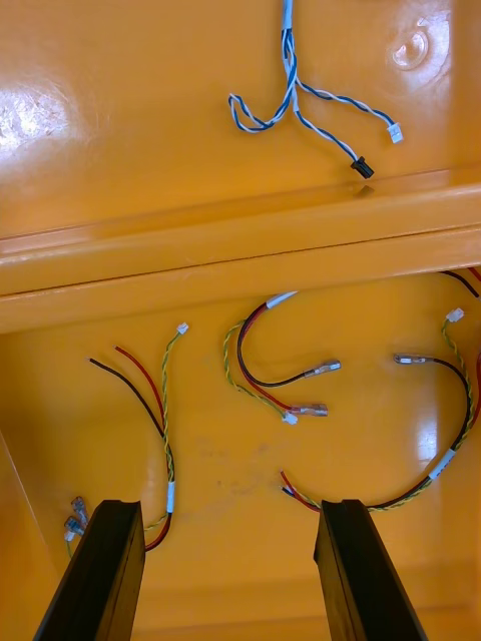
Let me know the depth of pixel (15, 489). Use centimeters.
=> 25.9 cm
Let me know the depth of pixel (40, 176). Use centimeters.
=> 20.1 cm
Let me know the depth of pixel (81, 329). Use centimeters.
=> 22.6 cm
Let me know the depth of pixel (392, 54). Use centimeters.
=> 18.1 cm
